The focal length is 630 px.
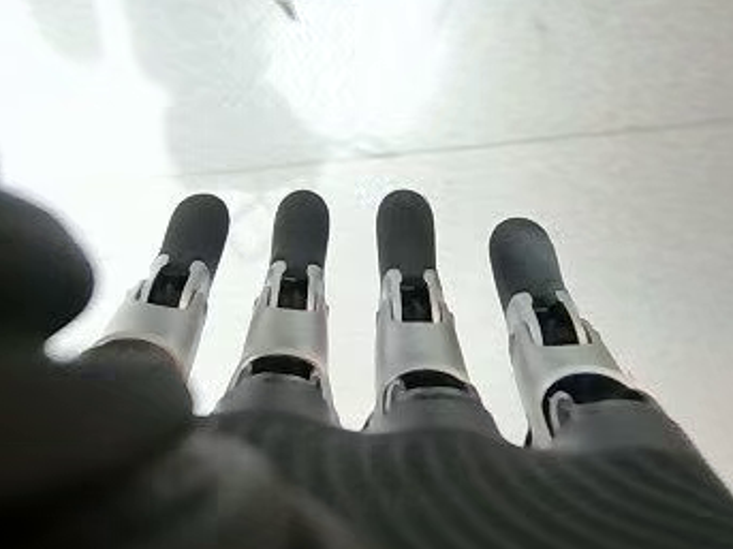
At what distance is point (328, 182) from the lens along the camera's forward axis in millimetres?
551

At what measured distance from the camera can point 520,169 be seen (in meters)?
0.549

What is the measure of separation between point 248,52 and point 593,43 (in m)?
0.271

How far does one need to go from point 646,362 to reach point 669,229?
5.49 inches

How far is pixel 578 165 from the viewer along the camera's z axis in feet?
1.798

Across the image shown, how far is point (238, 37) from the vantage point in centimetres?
48.8

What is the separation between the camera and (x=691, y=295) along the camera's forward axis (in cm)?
61.1

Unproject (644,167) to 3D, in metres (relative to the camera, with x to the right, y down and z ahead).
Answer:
(0.231, -0.091, 0.550)

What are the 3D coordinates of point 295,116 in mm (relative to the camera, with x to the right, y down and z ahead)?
(-59, -134, 523)

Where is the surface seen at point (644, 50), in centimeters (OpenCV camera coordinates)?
(21.5, -17.5, 50.3)

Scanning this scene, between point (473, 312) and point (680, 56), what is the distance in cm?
27.4

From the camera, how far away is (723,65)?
510 millimetres

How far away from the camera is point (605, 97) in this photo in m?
0.521

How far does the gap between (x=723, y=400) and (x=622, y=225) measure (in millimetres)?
225

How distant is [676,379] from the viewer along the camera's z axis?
2.152 ft

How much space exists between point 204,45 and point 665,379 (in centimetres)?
53.1

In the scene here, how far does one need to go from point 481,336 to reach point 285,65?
316 millimetres

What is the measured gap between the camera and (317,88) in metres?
0.511
